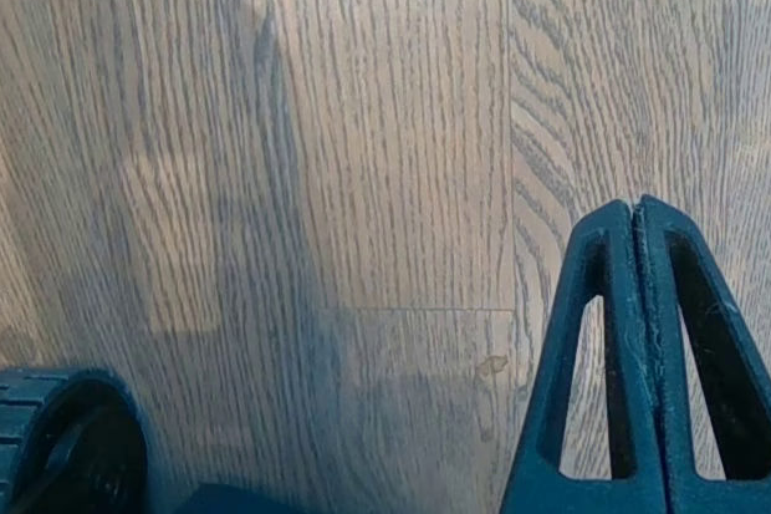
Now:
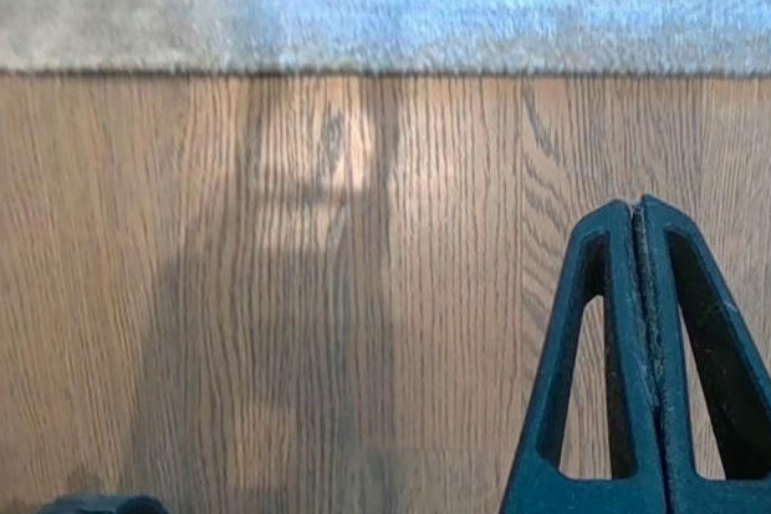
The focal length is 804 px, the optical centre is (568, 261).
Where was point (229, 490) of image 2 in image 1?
[182, 351]
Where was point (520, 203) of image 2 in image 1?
[506, 12]
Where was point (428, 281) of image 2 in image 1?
[391, 115]
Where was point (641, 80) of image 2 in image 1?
out of view
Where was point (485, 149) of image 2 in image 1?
out of view
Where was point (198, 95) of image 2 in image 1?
out of view
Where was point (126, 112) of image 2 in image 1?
out of view
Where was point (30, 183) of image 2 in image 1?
out of view
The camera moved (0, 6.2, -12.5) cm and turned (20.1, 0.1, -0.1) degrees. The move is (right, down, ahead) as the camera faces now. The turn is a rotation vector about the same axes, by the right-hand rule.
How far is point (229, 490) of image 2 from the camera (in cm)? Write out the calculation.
In image 1: (182, 351)
Lens distortion: small
With the camera's turn undone = (182, 351) rotated by (-20.1, -0.1, 0.1) degrees = (137, 661)
Parallax in y = 661 − 490 = 171 px
Pixels from centre = 661 − 261 = 400 px
Depth = (focal length × move down − pixels from centre × move ahead) ÷ parallax = (804 × 6.2 − 400 × (-12.5)) ÷ 171 = (4984.8 − (-5000)) ÷ 171 = 9984.8 ÷ 171 = 58.4 cm
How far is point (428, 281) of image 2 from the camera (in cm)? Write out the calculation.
In image 1: (391, 115)
Lens distortion: small
With the camera's turn undone = (391, 115) rotated by (-20.1, -0.1, 0.1) degrees = (390, 400)
Parallax in y = 400 − 281 = 119 px
Pixels from centre = 400 − 261 = 139 px
Depth = (focal length × move down − pixels from centre × move ahead) ÷ parallax = (804 × 6.2 − 139 × (-12.5)) ÷ 119 = (4984.8 − (-1737.5)) ÷ 119 = 6722.3 ÷ 119 = 56.5 cm
